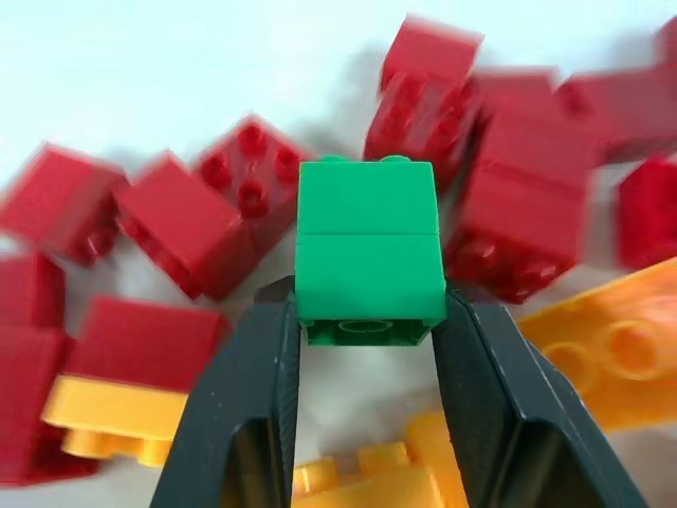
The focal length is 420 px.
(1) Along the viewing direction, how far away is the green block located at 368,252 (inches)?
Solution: It's about 3.5 inches away.
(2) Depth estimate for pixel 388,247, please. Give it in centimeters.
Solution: The depth is 8.8 centimeters.
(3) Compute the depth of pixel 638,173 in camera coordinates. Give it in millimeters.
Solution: The camera is 135 millimeters from pixel 638,173.
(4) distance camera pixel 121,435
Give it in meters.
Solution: It's 0.099 meters away.
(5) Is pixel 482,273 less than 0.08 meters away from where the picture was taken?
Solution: nope
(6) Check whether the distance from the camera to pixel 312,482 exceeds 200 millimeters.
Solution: nope
